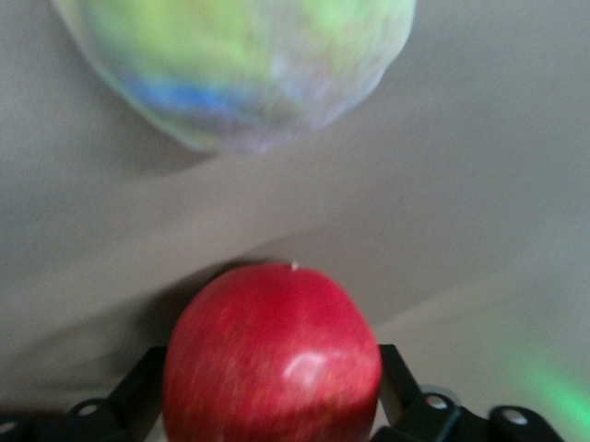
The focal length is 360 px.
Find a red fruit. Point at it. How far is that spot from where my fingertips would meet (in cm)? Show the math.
Where the fingertips would meet: at (273, 352), depth ~ 16.4 cm
Red fruit: at (273, 359), depth ~ 10.2 cm
Ahead = object depth - fingertip depth = 10.2 - 16.4 = -6.2 cm
Right of the fingertips ~ 0.4 cm
Down from the fingertips ~ -2.0 cm
Straight-line distance = sqrt(ahead**2 + right**2 + down**2) = sqrt((-6.2)**2 + 0.4**2 + (-2.0)**2) = 6.5 cm
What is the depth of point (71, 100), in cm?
10.5
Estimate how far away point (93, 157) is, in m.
0.112
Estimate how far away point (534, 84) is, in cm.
16.2
